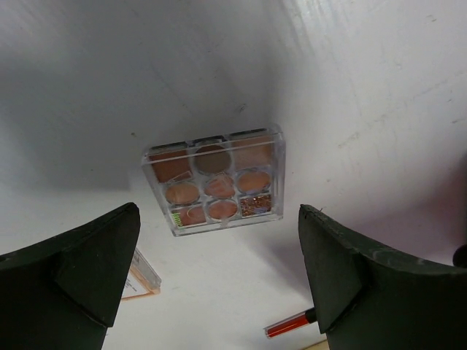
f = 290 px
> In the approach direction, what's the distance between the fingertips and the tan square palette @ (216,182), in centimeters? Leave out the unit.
1.9
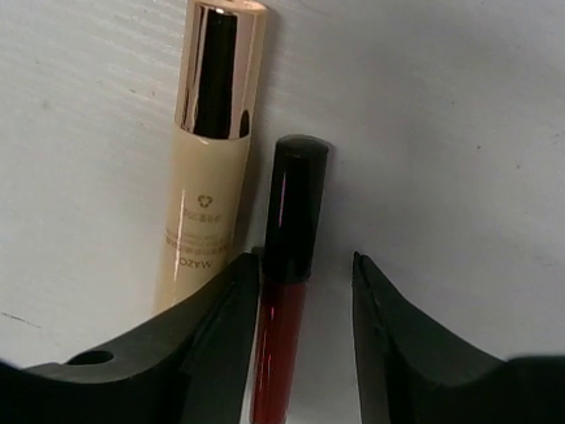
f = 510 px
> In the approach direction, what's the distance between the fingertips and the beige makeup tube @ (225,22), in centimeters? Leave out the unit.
1.7
